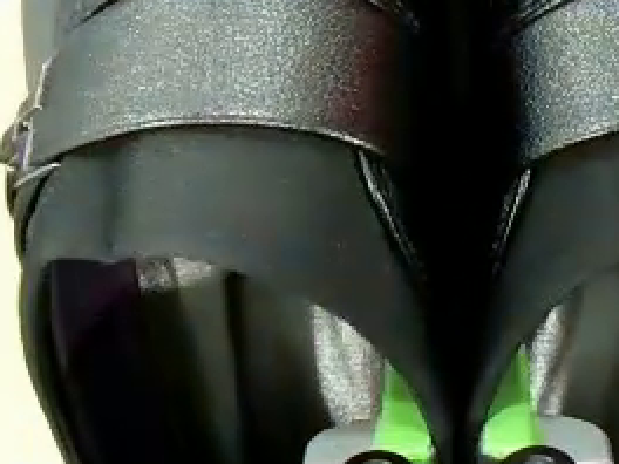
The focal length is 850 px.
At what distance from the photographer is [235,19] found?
0.378ft

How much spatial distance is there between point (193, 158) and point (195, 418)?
0.179ft

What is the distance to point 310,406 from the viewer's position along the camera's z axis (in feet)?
0.461

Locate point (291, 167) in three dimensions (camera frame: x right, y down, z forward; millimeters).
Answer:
(-2, -8, 110)

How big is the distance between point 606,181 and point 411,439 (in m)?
0.044

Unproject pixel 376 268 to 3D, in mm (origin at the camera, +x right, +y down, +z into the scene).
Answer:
(9, 5, 112)

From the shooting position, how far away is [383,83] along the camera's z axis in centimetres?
12.0

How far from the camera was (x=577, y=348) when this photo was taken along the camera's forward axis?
130mm

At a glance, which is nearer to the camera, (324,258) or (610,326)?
(324,258)

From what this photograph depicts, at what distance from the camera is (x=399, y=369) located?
0.113m

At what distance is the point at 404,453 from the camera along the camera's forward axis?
11.5 cm

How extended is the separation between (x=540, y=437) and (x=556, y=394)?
20 mm

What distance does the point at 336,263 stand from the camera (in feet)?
0.355

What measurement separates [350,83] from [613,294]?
0.053m

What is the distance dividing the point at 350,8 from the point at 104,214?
0.149ft

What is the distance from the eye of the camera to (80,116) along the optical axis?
0.117m

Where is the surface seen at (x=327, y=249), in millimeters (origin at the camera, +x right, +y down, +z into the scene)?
(2, 2, 108)

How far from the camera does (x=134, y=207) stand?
107 mm

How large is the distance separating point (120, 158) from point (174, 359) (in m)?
0.043
